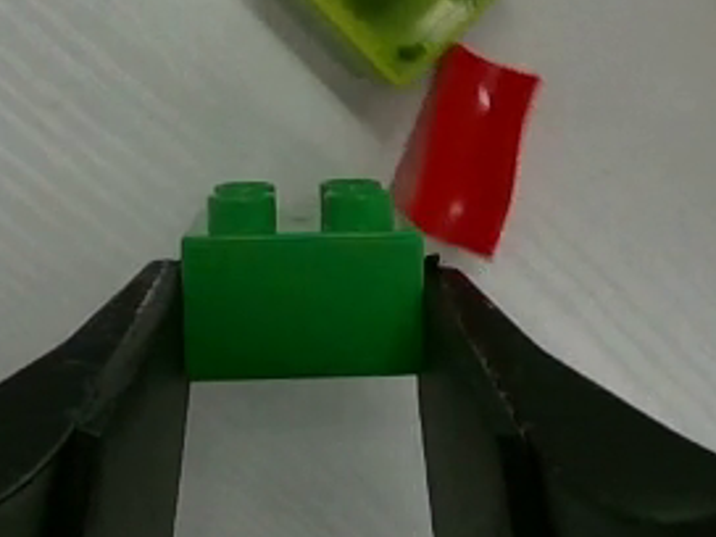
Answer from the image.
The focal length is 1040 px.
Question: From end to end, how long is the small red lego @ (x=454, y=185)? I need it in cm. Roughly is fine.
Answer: 3 cm

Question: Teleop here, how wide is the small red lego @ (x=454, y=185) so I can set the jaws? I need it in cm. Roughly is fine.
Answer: 2 cm

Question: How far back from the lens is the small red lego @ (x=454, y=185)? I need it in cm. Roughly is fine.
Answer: 17 cm

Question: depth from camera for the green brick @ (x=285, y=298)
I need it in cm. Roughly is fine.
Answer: 14 cm

